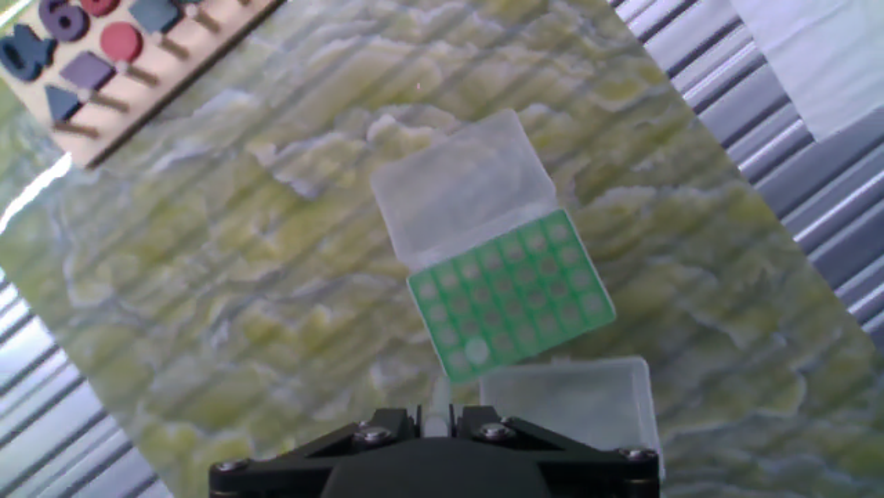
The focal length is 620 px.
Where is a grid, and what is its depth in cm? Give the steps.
Position in the image: (511, 298)
Edge pixels: (430, 333), (591, 263)
Span in pixels = sqrt((591 - 430)**2 + (333 - 263)**2) = 176 px
Physical span ~ 12.2 cm
Depth = focal length * physical span / span in pixels = 620 * 12.2 / 176 = 43.0 cm
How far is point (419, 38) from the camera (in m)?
0.564
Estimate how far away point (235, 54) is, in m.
0.577
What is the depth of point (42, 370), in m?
0.605
